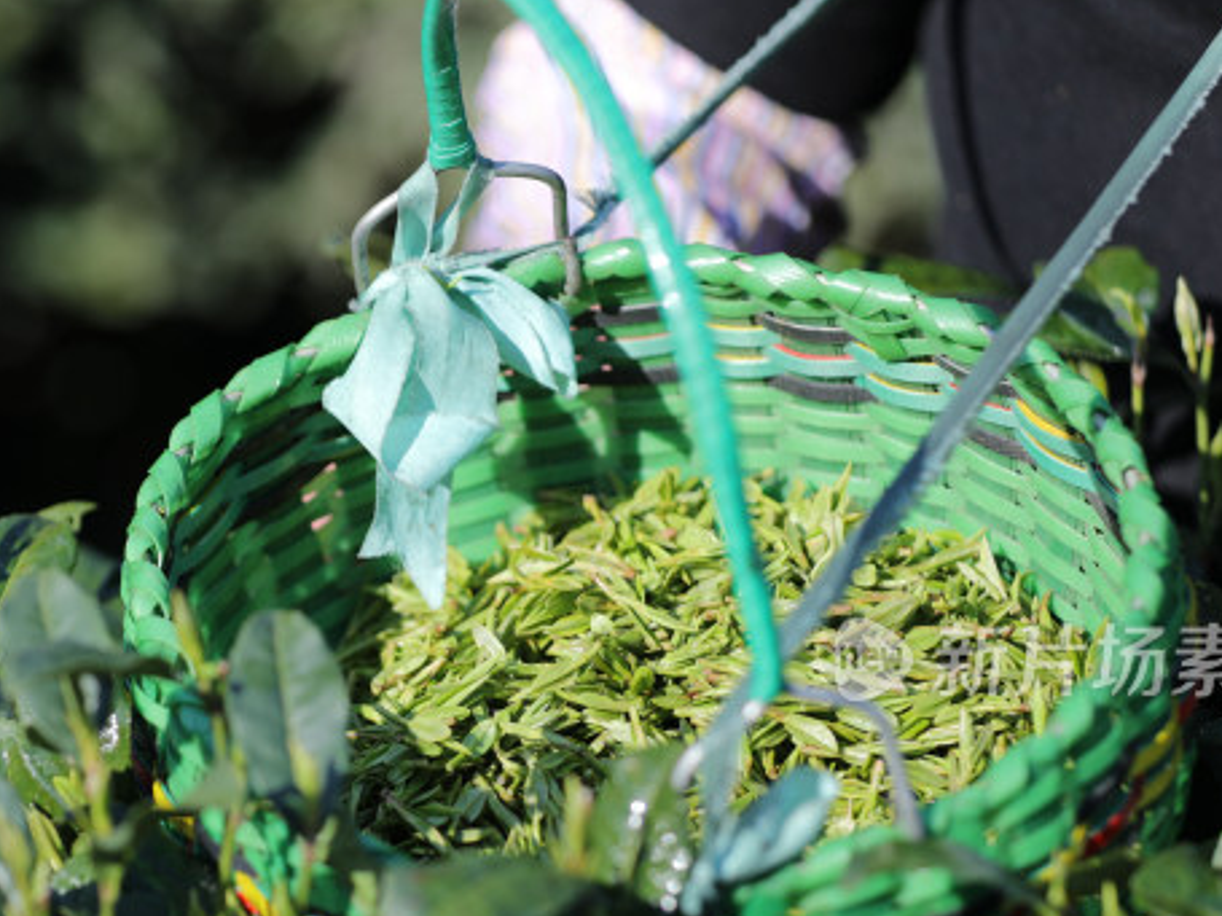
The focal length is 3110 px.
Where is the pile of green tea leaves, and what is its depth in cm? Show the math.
Position in the image: (675, 654)
Edge pixels: (358, 697), (1083, 637)
Span in the image = √((1083 − 358)² + (697 − 637)²) = 727 px
Real span ≈ 18.0 cm
Depth = focal length × real span ÷ span in the image = 3110 × 18.0 ÷ 727 = 77.0 cm
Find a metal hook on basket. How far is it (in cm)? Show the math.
Position in the image: (484, 173)
Edge pixels: (355, 229), (570, 213)
Span in the image = √((570 − 355)² + (229 − 213)²) = 216 px
Real span ≈ 5.3 cm
Depth = focal length × real span ÷ span in the image = 3110 × 5.3 ÷ 216 = 76.3 cm
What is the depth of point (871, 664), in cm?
75.4
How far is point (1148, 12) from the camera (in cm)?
88.9
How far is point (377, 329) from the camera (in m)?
0.74
